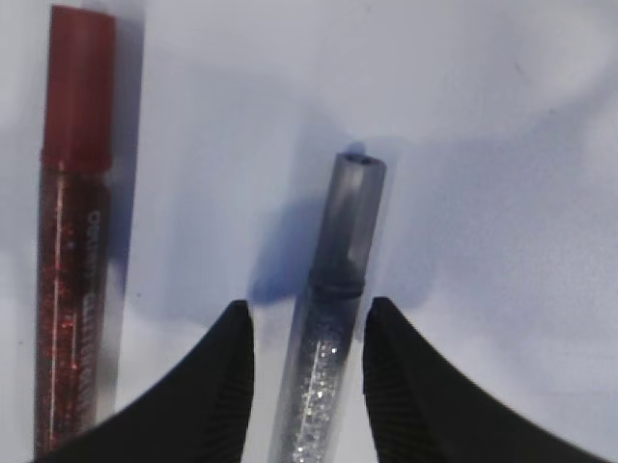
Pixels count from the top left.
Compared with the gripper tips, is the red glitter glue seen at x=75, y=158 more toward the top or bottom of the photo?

top

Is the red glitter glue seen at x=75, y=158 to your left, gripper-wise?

yes

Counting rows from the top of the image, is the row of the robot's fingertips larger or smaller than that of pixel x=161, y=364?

smaller

